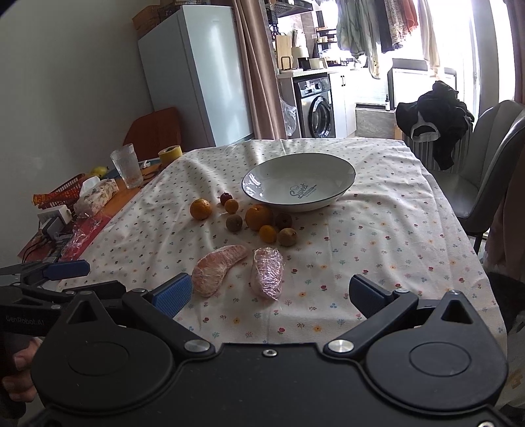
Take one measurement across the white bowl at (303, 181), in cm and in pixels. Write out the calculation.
True size ≈ 19.9 cm
Edges: (242, 187), (354, 178)
Size in the image = sqrt((354 - 242)^2 + (187 - 178)^2) = 112 px
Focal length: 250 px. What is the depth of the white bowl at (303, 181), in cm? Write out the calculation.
Distance from the camera = focal length * true size / size in the image = 250 * 19.9 / 112 = 44.4 cm
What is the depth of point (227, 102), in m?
1.26
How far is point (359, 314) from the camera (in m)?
0.23
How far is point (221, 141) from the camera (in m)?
1.29
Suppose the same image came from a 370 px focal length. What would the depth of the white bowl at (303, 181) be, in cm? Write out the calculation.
Distance from the camera = focal length * true size / size in the image = 370 * 19.9 / 112 = 65.7 cm
